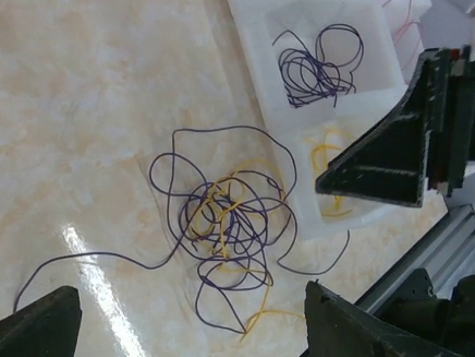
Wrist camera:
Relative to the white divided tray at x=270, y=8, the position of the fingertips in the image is lower.
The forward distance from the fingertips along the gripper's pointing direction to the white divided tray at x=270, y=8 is 0.368 meters.
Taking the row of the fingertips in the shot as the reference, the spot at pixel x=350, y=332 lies below it.
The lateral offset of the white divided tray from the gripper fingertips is 0.078 meters to the right.
